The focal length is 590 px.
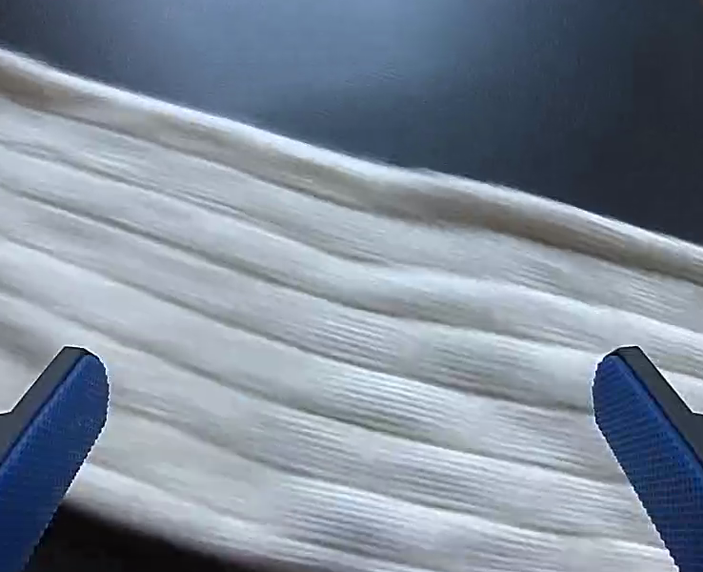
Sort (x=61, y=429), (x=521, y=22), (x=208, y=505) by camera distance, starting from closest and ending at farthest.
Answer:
(x=61, y=429) < (x=208, y=505) < (x=521, y=22)

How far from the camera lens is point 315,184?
17.8 centimetres

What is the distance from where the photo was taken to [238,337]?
0.516ft

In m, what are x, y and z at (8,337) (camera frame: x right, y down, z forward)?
(-0.099, 0.019, 0.150)

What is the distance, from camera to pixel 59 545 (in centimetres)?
13.2

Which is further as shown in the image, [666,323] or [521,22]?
[521,22]

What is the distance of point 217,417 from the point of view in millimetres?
148

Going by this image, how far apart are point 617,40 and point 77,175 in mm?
228

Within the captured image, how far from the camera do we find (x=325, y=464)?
14.5 centimetres

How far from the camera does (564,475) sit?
5.71 inches

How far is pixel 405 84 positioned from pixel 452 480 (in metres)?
0.140

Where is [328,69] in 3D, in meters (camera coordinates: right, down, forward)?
(-0.009, -0.081, 0.211)

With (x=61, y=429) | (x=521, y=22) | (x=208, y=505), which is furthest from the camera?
(x=521, y=22)

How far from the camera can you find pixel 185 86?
0.204 m

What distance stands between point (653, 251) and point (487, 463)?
8.8 centimetres

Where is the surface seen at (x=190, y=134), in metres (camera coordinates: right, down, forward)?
(-0.053, -0.049, 0.183)

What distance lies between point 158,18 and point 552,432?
0.717 feet

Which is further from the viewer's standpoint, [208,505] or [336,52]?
[336,52]

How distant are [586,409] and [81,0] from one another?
0.864 ft

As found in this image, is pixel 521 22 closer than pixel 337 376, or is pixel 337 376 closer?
pixel 337 376

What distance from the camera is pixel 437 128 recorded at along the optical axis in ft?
0.655

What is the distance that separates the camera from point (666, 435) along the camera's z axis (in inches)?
3.31
